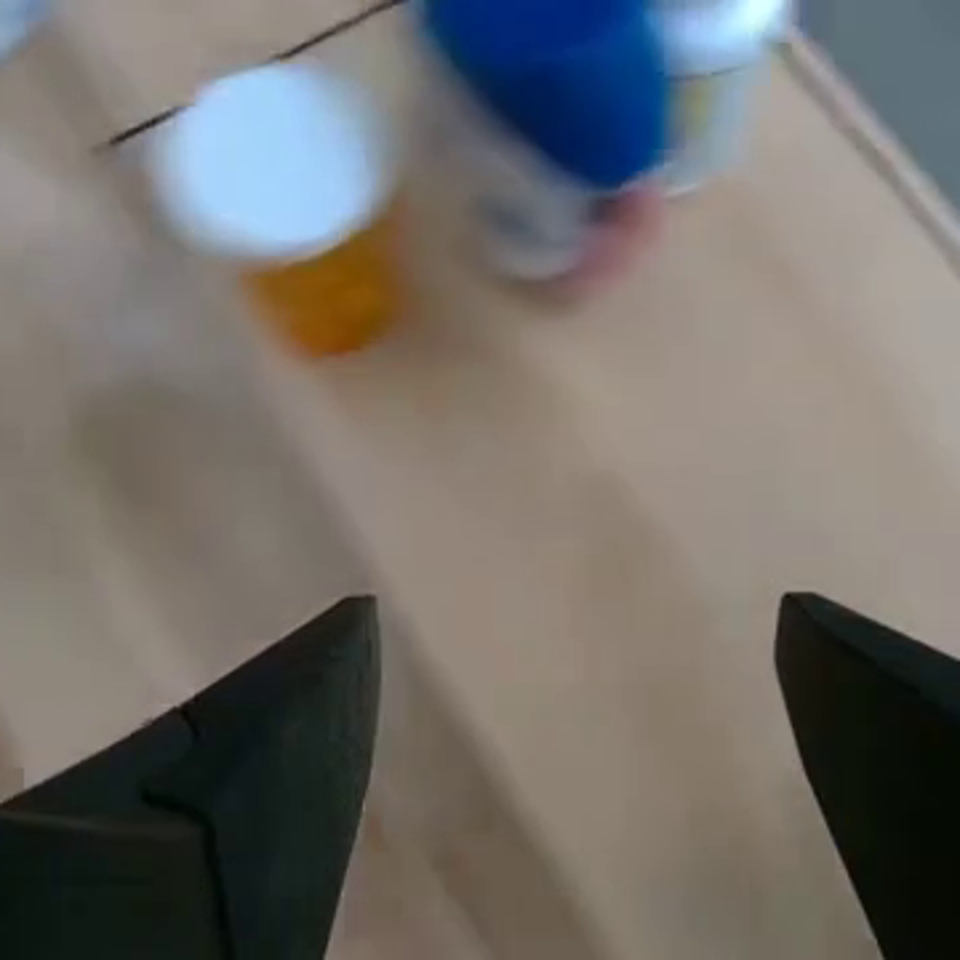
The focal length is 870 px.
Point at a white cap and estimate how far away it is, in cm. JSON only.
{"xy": [270, 150], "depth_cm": 18.0}
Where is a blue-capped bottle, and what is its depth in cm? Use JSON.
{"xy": [550, 65], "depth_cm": 16.6}
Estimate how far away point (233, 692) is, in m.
0.077
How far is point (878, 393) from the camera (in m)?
0.242
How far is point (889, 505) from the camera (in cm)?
23.4
